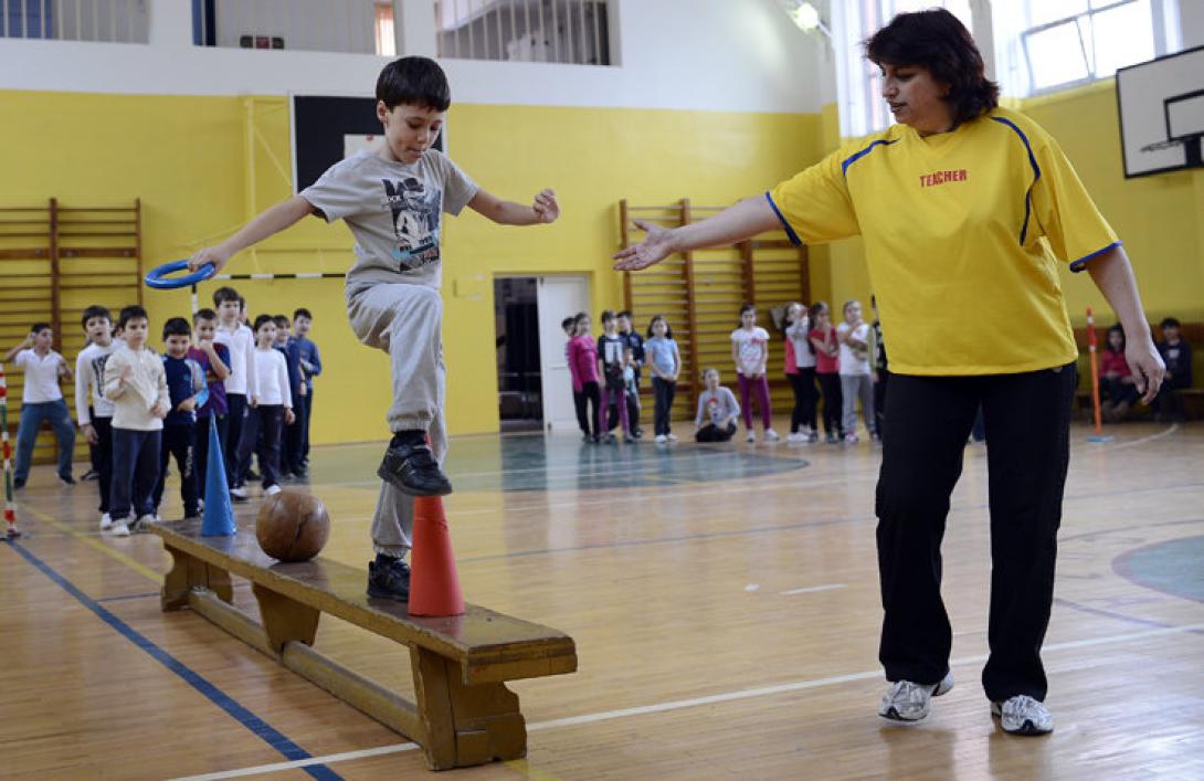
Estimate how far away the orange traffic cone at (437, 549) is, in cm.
306.8
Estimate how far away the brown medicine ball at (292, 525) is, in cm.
414.1
